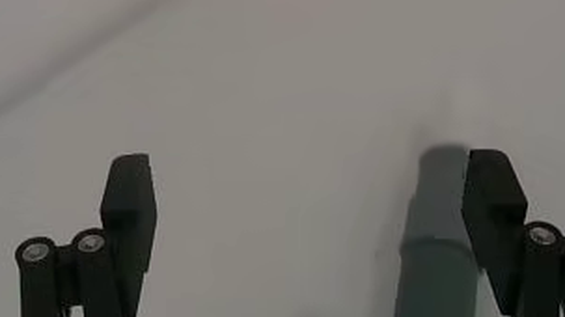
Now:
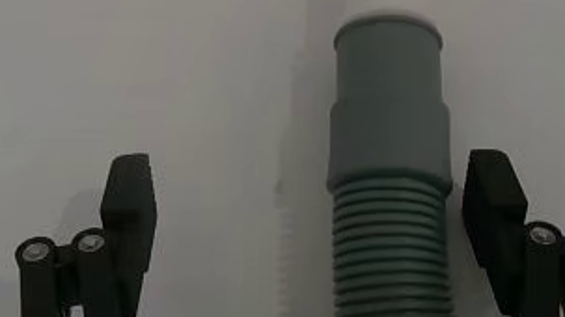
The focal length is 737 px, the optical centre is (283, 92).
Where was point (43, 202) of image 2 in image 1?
[218, 253]
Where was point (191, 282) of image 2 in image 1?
[302, 311]
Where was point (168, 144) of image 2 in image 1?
[300, 226]
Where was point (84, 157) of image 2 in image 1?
[247, 229]
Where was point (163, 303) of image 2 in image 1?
out of view
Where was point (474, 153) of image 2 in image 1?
on the gripper
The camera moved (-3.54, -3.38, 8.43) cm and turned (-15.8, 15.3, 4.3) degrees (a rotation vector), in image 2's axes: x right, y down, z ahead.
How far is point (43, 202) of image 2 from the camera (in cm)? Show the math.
Same point in image 1: (218, 253)
Lens distortion: small
Without the rotation = (218, 253) rotated by (15.8, -15.3, -4.3) degrees = (18, 62)
Shift in y = 62 − 202 = -140 px
Pixels from centre = 62 − 92 = -30 px
Depth = (focal length × move down − pixels from centre × move ahead) ÷ shift = (737 × (-3.38) − (-30) × 8.43) ÷ (-140) = (-2491.06 − (-252.9)) ÷ (-140) = -2238.16 ÷ (-140) = 16.0 cm
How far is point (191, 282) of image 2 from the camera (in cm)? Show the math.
Same point in image 1: (302, 311)
Lens distortion: small
Without the rotation = (302, 311) rotated by (15.8, -15.3, -4.3) degrees = (113, 109)
Shift in y = 109 − 282 = -173 px
Pixels from centre = 109 − 92 = 17 px
Depth = (focal length × move down − pixels from centre × move ahead) ÷ shift = (737 × (-3.38) − 17 × 8.43) ÷ (-173) = (-2491.06 − 143.31) ÷ (-173) = -2634.37 ÷ (-173) = 15.2 cm
